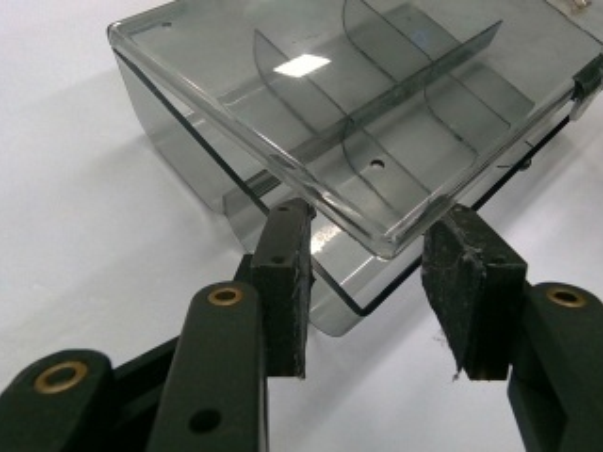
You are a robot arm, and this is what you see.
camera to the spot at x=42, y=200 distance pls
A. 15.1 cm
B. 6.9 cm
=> A.
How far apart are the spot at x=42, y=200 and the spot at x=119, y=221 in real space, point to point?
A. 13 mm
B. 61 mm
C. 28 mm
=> C.
